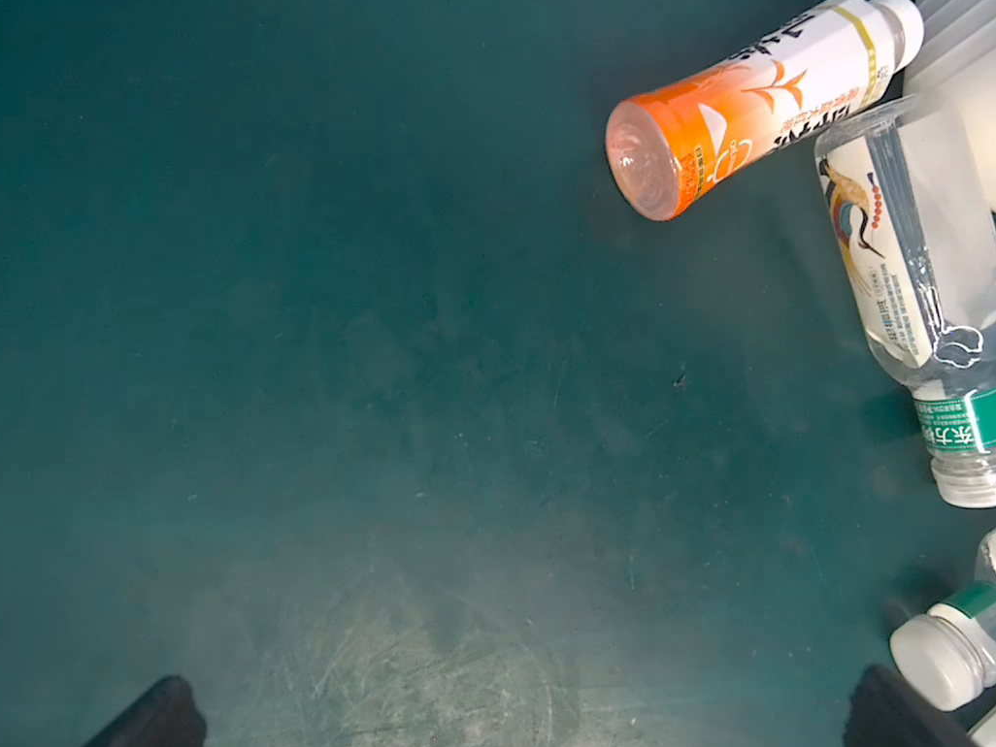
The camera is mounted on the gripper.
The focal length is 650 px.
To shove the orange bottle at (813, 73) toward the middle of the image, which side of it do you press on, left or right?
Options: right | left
right
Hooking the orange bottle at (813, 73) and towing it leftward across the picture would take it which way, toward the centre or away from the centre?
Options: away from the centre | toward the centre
toward the centre
